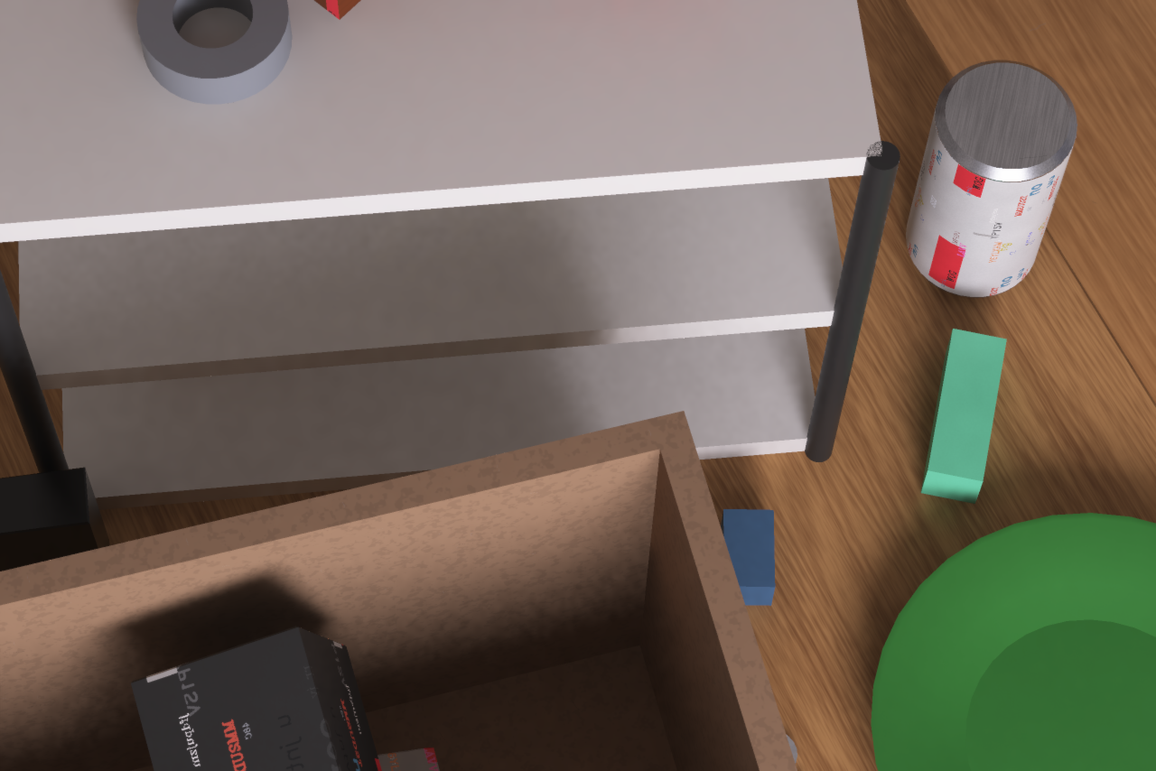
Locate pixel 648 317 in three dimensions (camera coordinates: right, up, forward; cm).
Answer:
(3.1, 3.0, 124.3)

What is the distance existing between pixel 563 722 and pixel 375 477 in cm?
15.0

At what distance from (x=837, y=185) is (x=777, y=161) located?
1.051 ft

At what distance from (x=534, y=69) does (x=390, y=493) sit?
0.180 metres

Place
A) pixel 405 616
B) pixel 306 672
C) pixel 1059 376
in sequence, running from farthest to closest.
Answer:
pixel 1059 376 → pixel 405 616 → pixel 306 672

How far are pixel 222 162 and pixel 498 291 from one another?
0.170 meters

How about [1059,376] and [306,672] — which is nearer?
[306,672]

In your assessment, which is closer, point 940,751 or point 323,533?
point 323,533

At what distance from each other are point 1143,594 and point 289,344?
42.0cm

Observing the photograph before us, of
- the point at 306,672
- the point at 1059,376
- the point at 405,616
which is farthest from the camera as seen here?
the point at 1059,376

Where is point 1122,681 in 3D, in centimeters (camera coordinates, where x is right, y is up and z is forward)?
(25.3, -13.7, 132.2)

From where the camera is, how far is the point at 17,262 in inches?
55.69

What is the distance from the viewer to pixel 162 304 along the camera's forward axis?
124.1 cm

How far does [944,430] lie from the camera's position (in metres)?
1.353

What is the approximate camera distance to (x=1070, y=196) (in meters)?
2.162

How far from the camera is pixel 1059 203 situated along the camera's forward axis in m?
2.159

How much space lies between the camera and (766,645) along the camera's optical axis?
1331 millimetres

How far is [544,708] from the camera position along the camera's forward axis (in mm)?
1313

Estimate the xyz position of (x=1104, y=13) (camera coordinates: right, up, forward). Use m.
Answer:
(0.413, 0.293, 2.236)

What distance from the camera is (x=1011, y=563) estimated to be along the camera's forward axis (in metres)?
1.333

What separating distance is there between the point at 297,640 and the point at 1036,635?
392mm

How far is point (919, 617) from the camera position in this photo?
1.316 m
